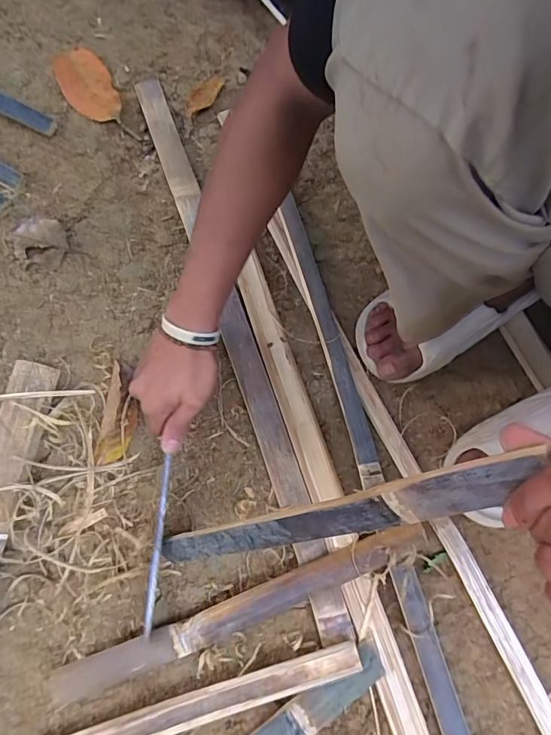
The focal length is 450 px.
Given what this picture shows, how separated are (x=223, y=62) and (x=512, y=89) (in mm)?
604

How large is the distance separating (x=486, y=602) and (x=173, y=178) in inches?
24.19

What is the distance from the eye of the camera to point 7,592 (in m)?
0.463

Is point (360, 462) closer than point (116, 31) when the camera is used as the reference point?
Yes

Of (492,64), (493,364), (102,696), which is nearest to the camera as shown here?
(492,64)

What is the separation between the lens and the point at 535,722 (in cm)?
46.1

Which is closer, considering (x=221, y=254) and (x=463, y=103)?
(x=463, y=103)

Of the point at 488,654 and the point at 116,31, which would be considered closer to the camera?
the point at 488,654

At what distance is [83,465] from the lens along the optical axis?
0.498m

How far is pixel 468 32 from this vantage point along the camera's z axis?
15.2 centimetres

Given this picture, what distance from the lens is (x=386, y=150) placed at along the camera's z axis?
190 mm

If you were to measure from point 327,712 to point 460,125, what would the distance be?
1.648ft

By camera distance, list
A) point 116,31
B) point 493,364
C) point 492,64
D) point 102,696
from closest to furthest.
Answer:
point 492,64, point 102,696, point 493,364, point 116,31

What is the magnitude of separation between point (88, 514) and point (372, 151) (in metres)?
0.457

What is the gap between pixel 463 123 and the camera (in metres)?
0.163

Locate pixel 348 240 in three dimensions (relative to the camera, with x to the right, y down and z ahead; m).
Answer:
(0.095, -0.166, 0.587)

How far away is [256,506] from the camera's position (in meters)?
0.495

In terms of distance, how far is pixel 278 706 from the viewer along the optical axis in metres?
0.444

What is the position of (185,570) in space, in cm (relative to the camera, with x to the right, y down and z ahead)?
(-9.6, 21.6, 47.6)

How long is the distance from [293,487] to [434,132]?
0.389 metres

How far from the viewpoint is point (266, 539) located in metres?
0.344

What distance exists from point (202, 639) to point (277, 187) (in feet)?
1.440

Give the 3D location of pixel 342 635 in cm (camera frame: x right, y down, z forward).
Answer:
(6.9, 27.3, 45.7)
